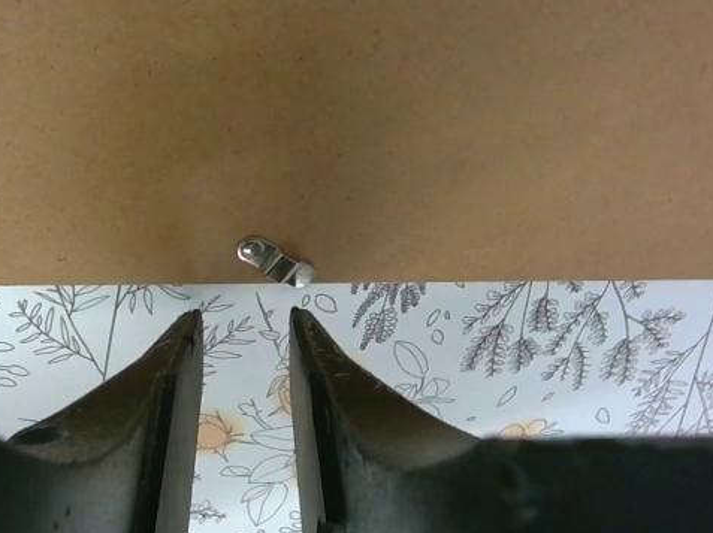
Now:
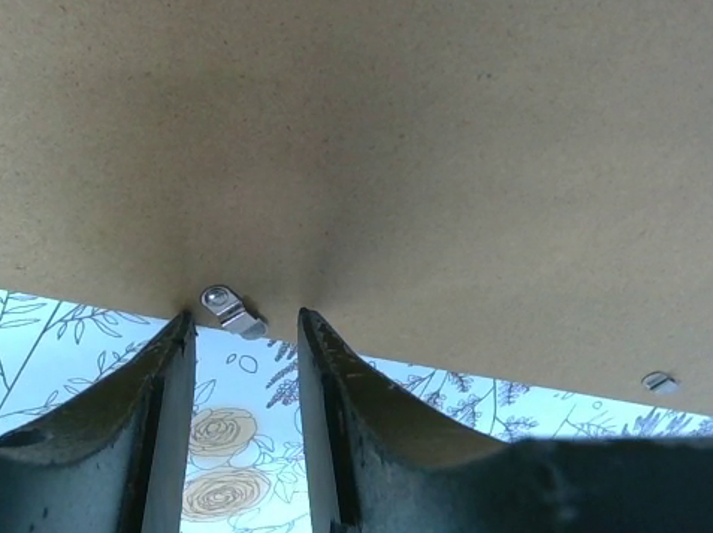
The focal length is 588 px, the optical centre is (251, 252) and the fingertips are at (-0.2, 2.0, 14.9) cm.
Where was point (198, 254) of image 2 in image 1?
[218, 208]
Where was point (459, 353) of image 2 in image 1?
[535, 257]
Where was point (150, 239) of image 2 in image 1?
[167, 203]
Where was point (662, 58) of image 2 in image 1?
out of view
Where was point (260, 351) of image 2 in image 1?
[332, 288]
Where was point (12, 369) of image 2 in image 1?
[100, 352]
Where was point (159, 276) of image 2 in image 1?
[189, 240]
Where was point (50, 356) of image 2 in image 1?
[129, 331]
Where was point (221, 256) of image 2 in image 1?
[242, 204]
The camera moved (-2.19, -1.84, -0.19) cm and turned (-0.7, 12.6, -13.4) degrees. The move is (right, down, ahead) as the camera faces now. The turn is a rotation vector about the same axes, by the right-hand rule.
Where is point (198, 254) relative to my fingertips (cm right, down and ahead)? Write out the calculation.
In image 1: (218, 208)
Lens distortion: small
Without the rotation = (218, 208) rotated by (0.7, -12.6, 13.4) degrees = (98, 177)
Disparity in x = 98 - 198 = -100 px
Pixels from centre = 98 - 251 = -153 px
Depth = (focal length * move right - pixels from centre * move ahead) / disparity = (588 * (-2.19) - (-153) * (-0.19)) / (-100) = (-1287.72 - 29.07) / (-100) = -1316.79 / (-100) = 13.2 cm
Right of the camera = (x - centre x) * depth / focal length = (198 - 251) * 13.2 / 588 = -1.2 cm
Down from the camera = (y - centre y) * depth / focal length = (254 - 252) * 13.2 / 588 = 0.0 cm
From the fingertips = (right, down, depth) - fingertips = (-1.2, 0.0, 13.2) - (-0.2, 2.0, 14.9) = (-1.0, -2.0, -1.7) cm
Is that point where the fingertips would close? no
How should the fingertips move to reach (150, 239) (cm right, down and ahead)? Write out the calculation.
In image 1: (167, 203)
Lens distortion: small
Without the rotation = (167, 203) rotated by (0.7, -12.6, 13.4) degrees = (45, 158)
Disparity in x = 45 - 150 = -105 px
Pixels from centre = 45 - 251 = -206 px
Depth = (focal length * move right - pixels from centre * move ahead) / disparity = (588 * (-2.19) - (-206) * (-0.19)) / (-105) = (-1287.72 - 39.14) / (-105) = -1326.86 / (-105) = 12.6 cm
Right of the camera = (x - centre x) * depth / focal length = (150 - 251) * 12.6 / 588 = -2.2 cm
Down from the camera = (y - centre y) * depth / focal length = (239 - 252) * 12.6 / 588 = -0.3 cm
From the fingertips = (right, down, depth) - fingertips = (-2.2, -0.3, 12.6) - (-0.2, 2.0, 14.9) = (-2.0, -2.3, -2.3) cm
Is that point where the fingertips would close? no
